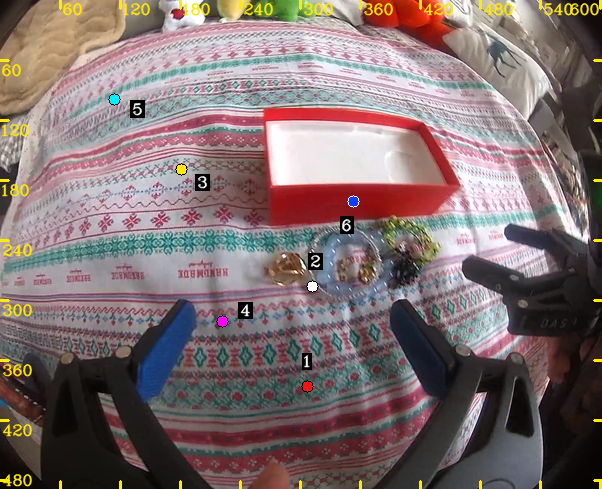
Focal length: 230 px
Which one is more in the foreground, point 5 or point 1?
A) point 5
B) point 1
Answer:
B)
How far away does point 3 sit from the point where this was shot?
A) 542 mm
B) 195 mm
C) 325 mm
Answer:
B)
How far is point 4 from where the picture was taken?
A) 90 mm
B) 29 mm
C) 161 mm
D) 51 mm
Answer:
C)
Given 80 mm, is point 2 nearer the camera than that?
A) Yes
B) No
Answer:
B)
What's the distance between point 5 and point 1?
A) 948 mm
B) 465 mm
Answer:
B)
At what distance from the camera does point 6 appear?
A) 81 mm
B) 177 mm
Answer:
B)
